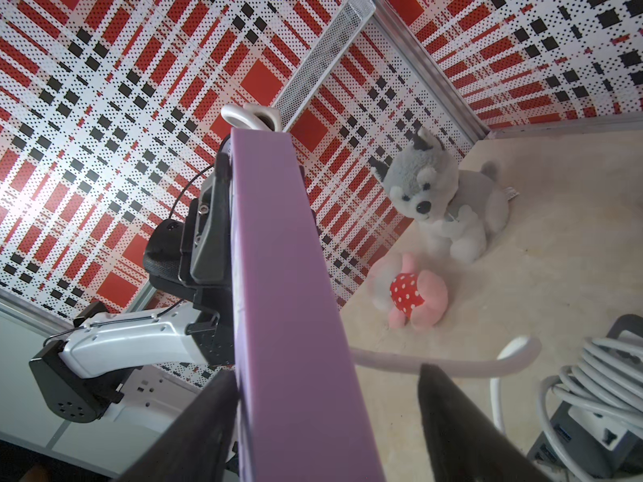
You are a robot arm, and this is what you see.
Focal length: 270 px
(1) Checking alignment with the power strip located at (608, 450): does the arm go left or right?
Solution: The answer is right.
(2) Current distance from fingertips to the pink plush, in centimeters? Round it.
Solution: roughly 40 cm
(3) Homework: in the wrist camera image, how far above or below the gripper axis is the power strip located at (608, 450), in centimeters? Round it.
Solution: 14 cm down relative to the gripper axis.
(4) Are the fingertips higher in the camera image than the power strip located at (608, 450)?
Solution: Yes.
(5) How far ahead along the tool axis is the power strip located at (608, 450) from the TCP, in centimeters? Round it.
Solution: 6 cm along the approach axis.
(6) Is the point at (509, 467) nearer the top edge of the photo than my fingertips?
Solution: No.
